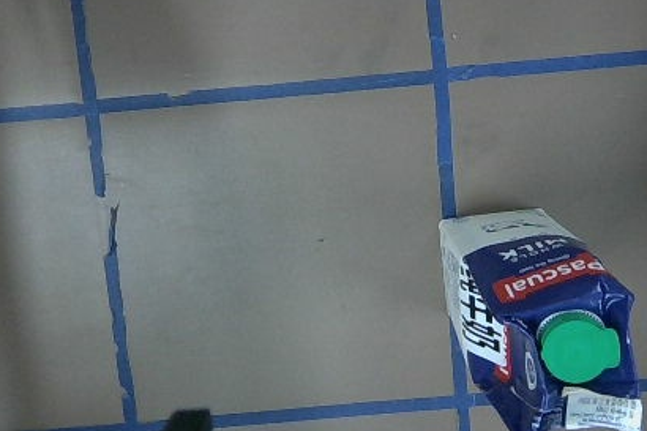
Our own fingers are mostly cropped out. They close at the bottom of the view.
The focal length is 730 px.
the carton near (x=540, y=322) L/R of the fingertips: Right
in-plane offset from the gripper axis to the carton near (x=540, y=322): Right by 6 cm / down by 4 cm
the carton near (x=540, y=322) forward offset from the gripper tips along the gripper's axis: 18 cm
